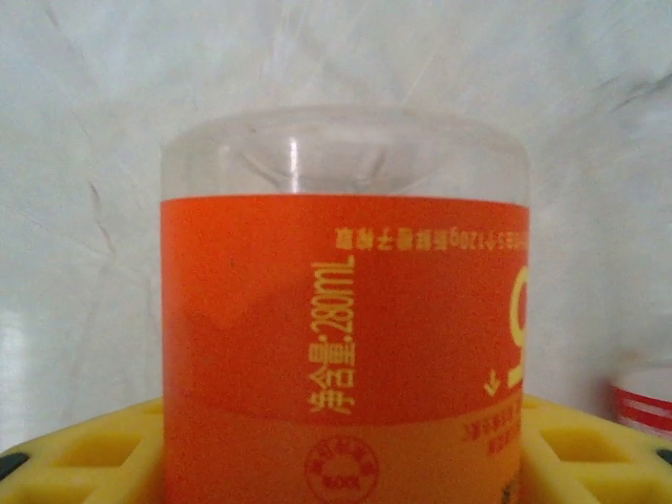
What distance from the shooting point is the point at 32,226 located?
5.78 inches

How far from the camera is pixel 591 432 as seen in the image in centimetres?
6.9

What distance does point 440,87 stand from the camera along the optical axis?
178mm

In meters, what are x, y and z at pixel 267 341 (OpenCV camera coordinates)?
(-0.008, 0.011, 0.052)

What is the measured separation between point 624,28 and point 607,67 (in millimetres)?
23

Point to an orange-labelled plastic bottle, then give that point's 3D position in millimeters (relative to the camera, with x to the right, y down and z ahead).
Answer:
[347, 305], at (2, 6, 51)

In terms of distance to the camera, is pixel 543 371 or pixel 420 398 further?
pixel 543 371

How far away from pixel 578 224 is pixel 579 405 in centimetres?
7.8

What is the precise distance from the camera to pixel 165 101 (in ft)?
0.522

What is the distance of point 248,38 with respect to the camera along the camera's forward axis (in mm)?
167

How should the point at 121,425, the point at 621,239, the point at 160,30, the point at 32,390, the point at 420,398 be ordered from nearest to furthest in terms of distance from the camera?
1. the point at 420,398
2. the point at 121,425
3. the point at 32,390
4. the point at 160,30
5. the point at 621,239

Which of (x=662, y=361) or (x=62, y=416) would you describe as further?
(x=662, y=361)

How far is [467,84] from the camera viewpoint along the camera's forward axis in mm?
181

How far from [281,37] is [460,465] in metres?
0.169

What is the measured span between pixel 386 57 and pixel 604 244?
0.127 meters

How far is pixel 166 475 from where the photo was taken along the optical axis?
6.6 centimetres

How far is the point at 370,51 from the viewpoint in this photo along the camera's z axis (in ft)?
0.574

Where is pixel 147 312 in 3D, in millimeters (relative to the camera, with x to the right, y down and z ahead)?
(-67, 21, 150)
